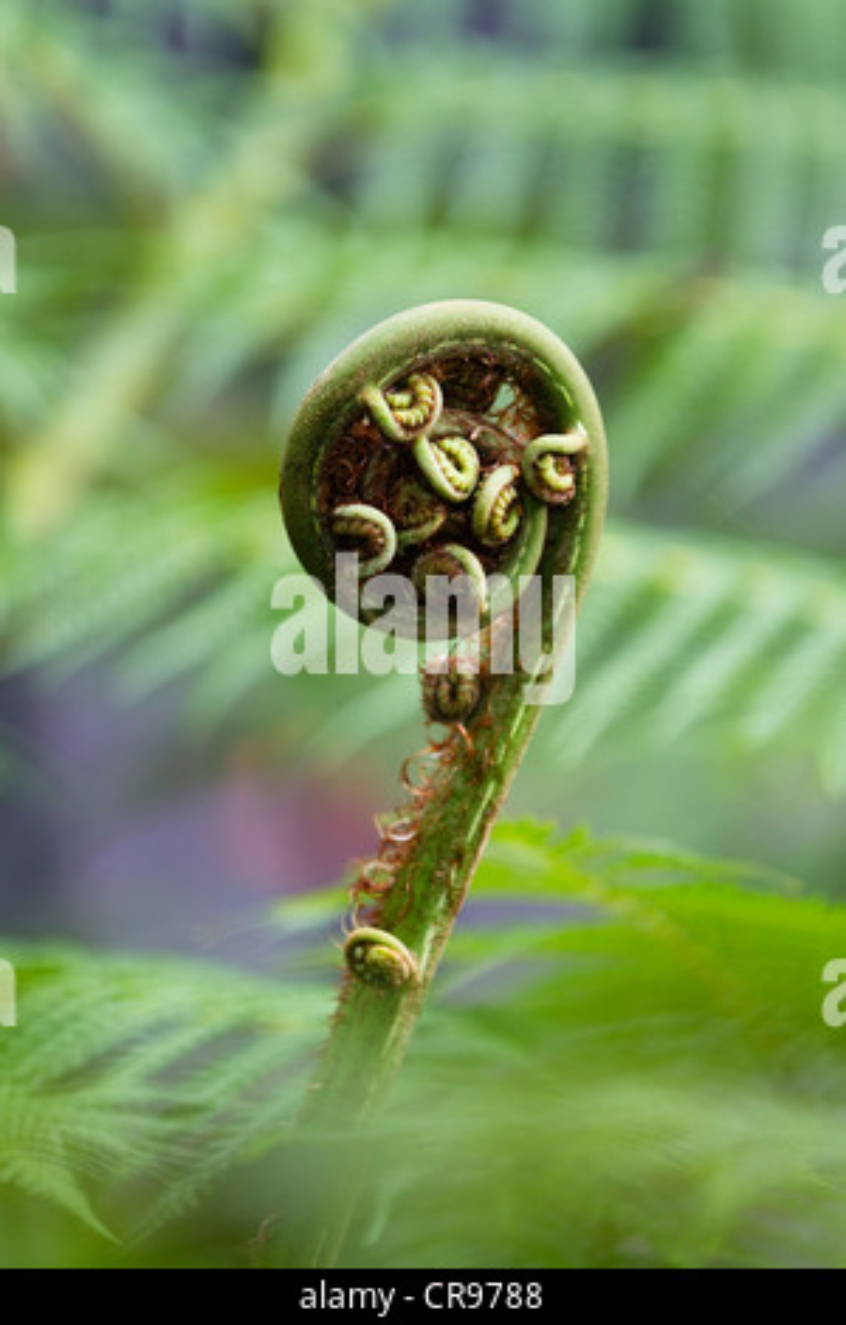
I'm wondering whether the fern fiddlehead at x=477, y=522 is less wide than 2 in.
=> Yep
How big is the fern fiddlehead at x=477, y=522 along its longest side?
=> I make the fern fiddlehead at x=477, y=522 about 4.9 in.
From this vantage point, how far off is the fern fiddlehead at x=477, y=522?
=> Close to 14.7 in.
